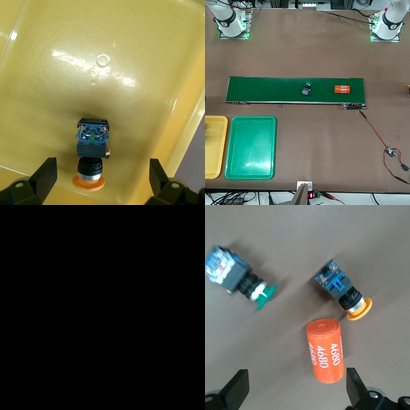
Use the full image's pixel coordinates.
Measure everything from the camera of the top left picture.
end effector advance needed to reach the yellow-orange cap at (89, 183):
22 millimetres.
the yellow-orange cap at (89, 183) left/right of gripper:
Left.
